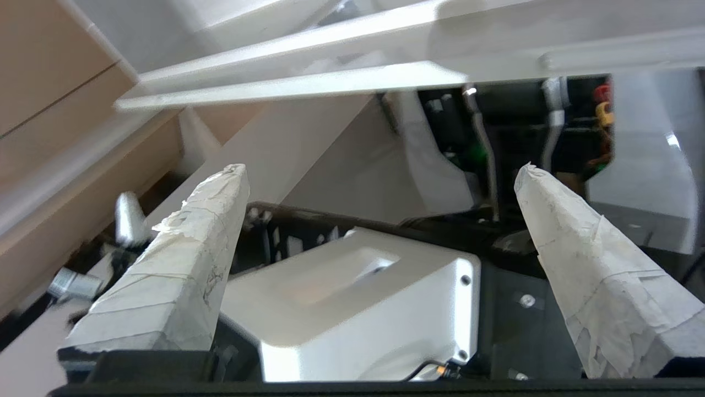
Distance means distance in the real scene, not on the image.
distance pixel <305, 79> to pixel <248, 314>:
8.1 in.
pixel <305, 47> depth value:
13.3 in.
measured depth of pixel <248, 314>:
11.8 in.
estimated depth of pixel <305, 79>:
11.8 in.
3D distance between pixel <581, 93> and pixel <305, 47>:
17.5 in.
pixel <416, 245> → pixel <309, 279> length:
5.1 in.
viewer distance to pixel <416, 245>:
16.0 in.
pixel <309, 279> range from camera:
13.8 in.
